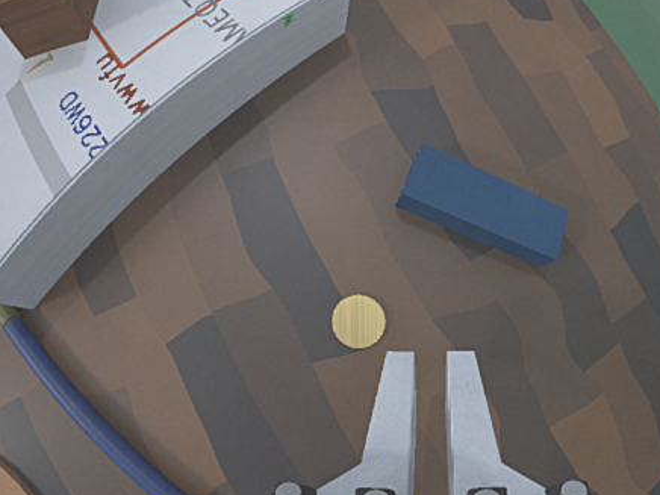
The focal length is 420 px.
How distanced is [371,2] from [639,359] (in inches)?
7.91

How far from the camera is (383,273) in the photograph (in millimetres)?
145

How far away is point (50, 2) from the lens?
10.1 centimetres

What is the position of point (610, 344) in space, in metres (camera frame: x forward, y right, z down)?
(0.140, 0.112, 0.042)

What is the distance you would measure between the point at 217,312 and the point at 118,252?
1.74 inches

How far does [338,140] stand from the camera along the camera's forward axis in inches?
6.09

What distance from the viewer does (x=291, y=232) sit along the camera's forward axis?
0.15m

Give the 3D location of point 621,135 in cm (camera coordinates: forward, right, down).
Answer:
(16.1, 13.8, -5.4)

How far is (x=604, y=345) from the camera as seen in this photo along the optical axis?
140 millimetres

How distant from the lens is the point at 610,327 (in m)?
0.14

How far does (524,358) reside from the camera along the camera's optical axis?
0.14 meters

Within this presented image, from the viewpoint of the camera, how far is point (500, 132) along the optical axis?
0.16 metres
